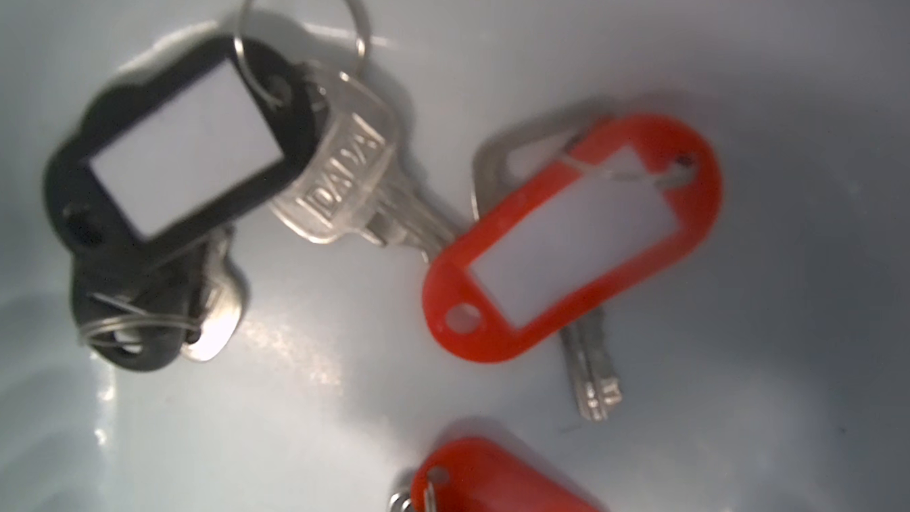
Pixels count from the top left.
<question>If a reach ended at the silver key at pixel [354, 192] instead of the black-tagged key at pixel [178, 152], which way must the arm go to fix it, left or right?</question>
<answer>left</answer>
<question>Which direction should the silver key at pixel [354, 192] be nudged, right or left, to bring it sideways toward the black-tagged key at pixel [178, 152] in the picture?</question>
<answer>left</answer>
